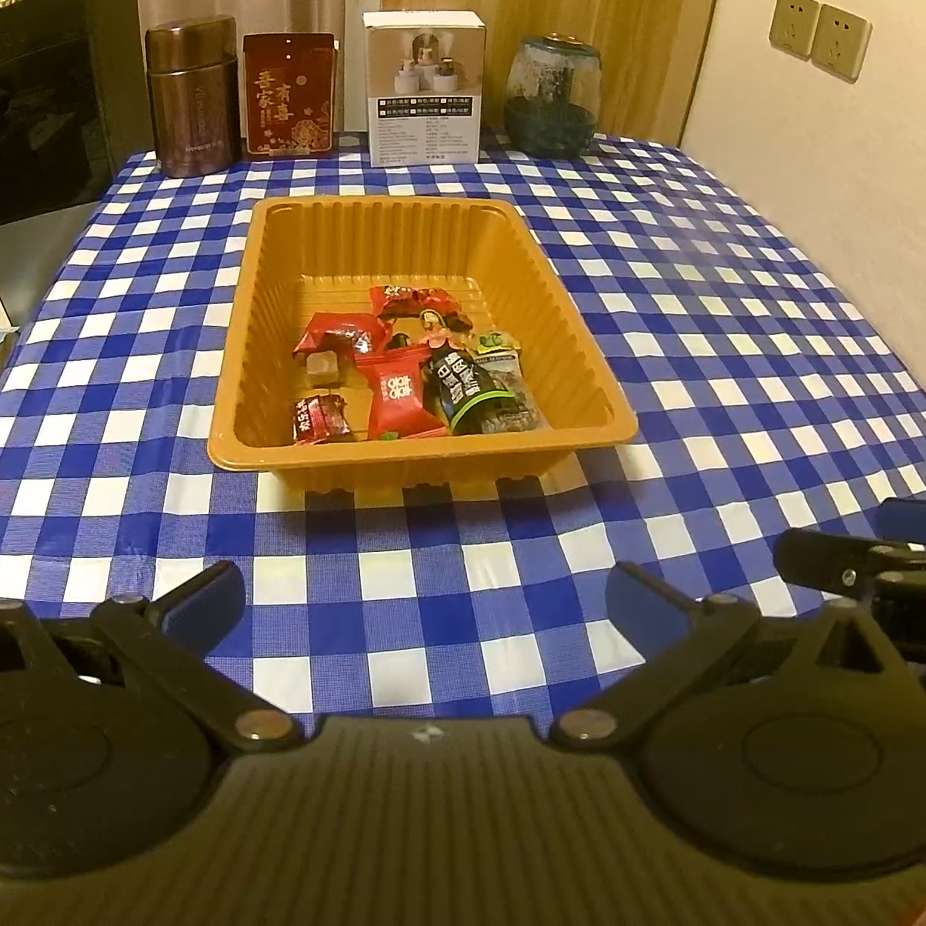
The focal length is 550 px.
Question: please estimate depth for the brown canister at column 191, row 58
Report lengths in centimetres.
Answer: 48.4

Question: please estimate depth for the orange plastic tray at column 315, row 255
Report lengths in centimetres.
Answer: 43.9

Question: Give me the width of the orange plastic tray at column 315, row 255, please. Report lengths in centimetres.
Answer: 21.7

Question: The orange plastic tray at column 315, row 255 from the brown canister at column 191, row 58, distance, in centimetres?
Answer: 33.4

